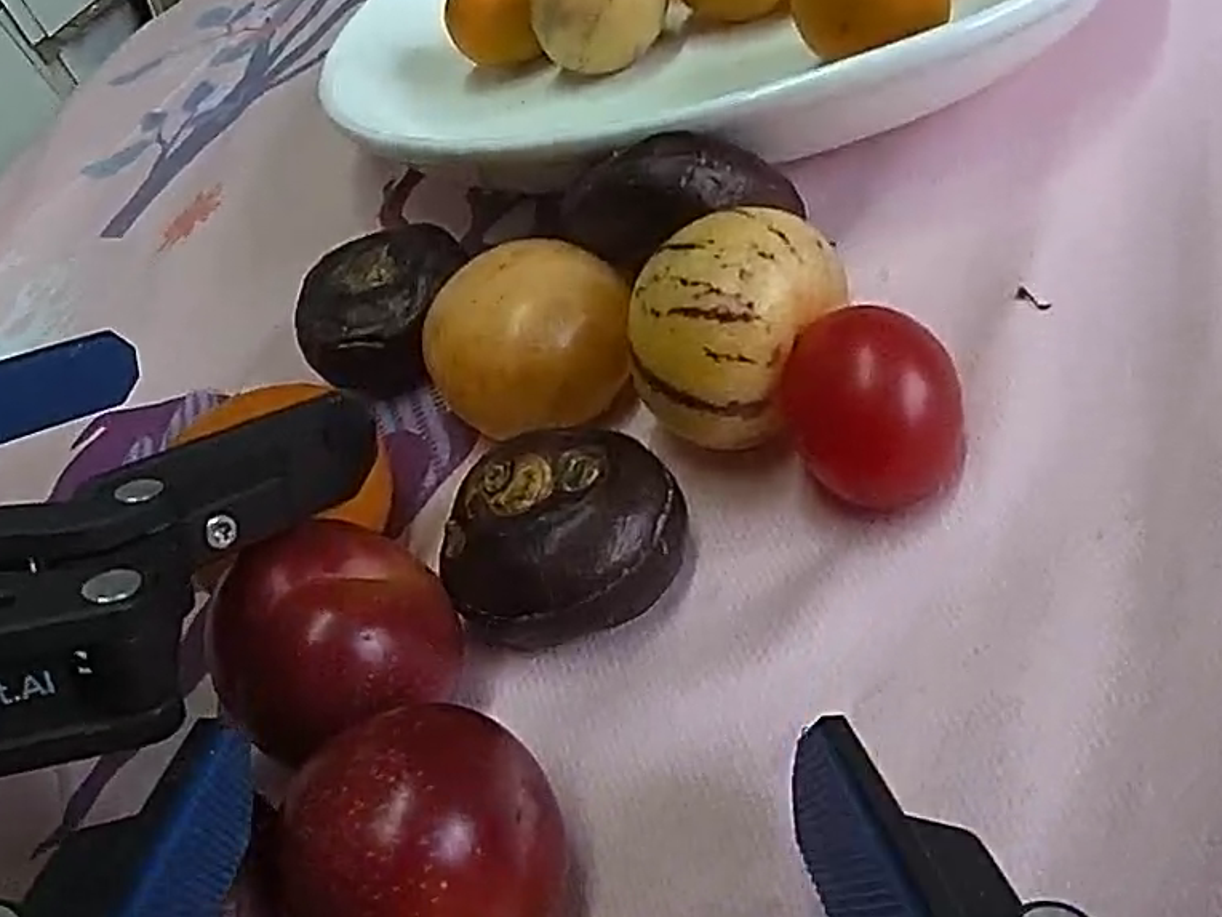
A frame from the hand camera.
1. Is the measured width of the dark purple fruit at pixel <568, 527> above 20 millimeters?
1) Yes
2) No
1) Yes
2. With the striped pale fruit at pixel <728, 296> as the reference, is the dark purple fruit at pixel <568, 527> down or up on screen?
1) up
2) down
2) down
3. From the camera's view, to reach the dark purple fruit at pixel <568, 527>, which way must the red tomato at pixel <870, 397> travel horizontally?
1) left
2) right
1) left
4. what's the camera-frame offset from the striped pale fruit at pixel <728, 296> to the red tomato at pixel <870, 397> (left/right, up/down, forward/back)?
right 19 millimeters; down 16 millimeters; back 8 millimeters
